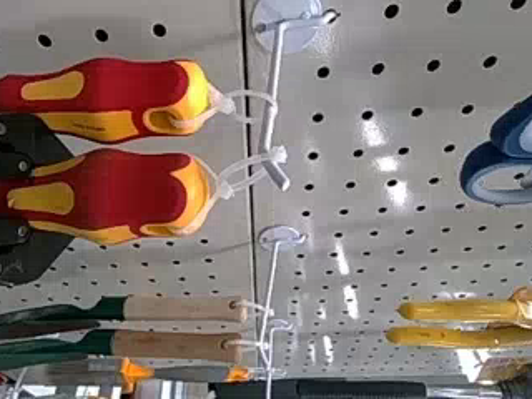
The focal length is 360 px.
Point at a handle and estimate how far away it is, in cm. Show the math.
Position in the image: (135, 344)
Edge pixels: (112, 344), (238, 349)
Apparent size = √((238 - 112)² + (349 - 344)²) = 126 px
Real size ≈ 8.6 cm
Depth = focal length · real size / apparent size = 360 · 8.6 / 126 = 24.6 cm
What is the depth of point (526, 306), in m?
0.217
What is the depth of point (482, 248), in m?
0.314
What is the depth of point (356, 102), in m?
0.205
